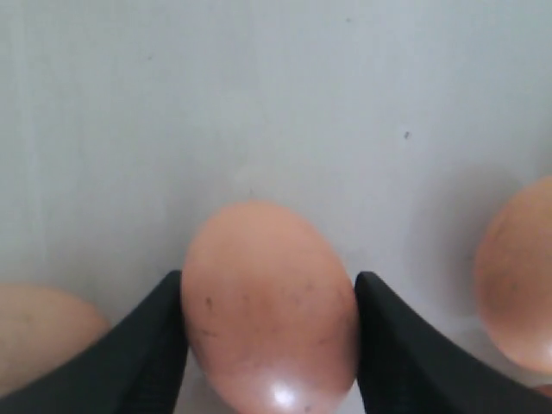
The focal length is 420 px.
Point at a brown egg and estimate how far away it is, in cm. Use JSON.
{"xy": [269, 304], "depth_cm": 8.8}
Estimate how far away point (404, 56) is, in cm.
14.3
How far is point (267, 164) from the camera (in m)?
0.14
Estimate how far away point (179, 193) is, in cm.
13.2
